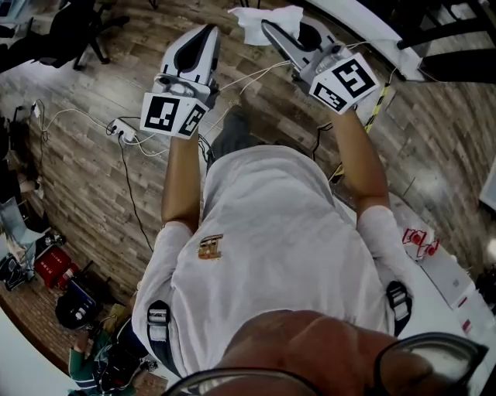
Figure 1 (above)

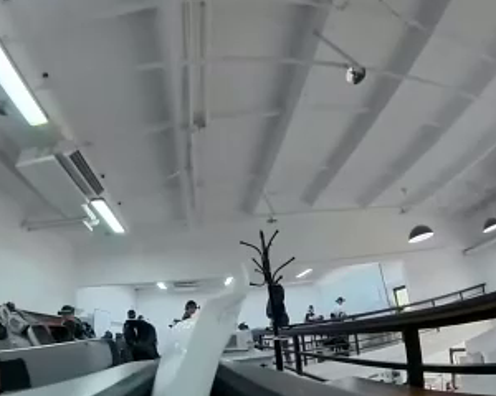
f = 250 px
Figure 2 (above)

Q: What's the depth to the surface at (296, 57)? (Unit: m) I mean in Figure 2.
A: 3.25 metres
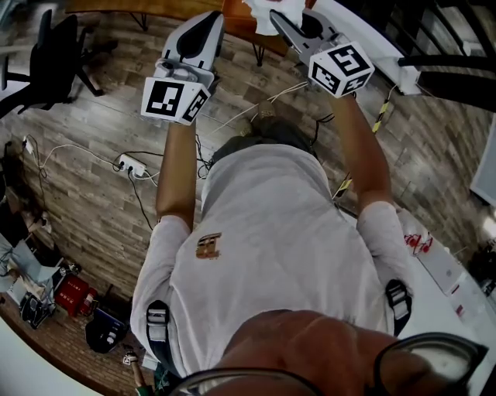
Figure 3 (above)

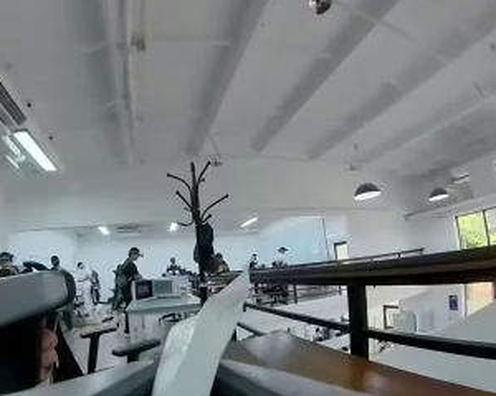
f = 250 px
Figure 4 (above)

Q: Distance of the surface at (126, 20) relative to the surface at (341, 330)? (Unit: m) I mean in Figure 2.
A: 3.38 metres
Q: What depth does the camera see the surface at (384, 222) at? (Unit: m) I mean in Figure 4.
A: 8.15 metres
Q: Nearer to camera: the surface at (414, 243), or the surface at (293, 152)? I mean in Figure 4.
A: the surface at (293, 152)
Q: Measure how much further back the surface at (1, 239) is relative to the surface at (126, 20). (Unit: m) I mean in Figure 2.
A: 0.58 metres
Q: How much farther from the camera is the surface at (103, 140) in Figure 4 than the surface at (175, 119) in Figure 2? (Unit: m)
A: 1.20 metres
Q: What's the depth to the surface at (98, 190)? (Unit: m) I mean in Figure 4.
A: 5.00 metres
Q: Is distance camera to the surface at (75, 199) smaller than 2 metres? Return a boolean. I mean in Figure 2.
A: false
